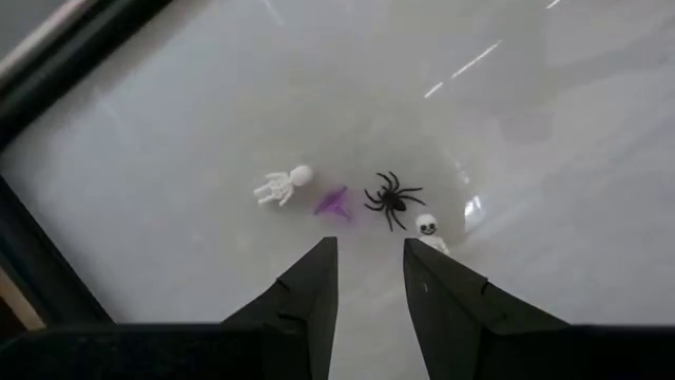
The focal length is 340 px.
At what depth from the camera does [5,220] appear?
0.679 ft

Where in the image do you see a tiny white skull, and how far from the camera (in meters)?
[426,226], 0.190 meters

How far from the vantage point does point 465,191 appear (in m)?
0.20

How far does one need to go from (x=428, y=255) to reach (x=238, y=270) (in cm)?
15.1

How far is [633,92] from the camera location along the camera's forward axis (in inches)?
7.36

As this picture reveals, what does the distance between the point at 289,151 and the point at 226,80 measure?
5.7 cm

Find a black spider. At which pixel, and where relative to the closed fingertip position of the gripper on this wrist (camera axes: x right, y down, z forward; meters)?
(392, 198), offset (0.020, -0.016, 0.091)

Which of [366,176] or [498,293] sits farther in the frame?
[366,176]

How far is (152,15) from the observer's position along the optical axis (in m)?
0.21

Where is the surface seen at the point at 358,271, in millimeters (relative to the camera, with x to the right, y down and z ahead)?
(10, 47, 205)

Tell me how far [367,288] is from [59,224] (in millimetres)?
202

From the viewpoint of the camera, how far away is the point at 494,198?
0.644 feet

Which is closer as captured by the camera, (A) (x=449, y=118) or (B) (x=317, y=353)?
(B) (x=317, y=353)

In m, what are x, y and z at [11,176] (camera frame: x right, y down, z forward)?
(-0.213, -0.011, 0.219)

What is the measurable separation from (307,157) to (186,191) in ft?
0.26

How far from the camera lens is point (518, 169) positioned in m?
0.19

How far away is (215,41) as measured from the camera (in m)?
0.20

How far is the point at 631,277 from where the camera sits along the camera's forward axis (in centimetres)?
19.3
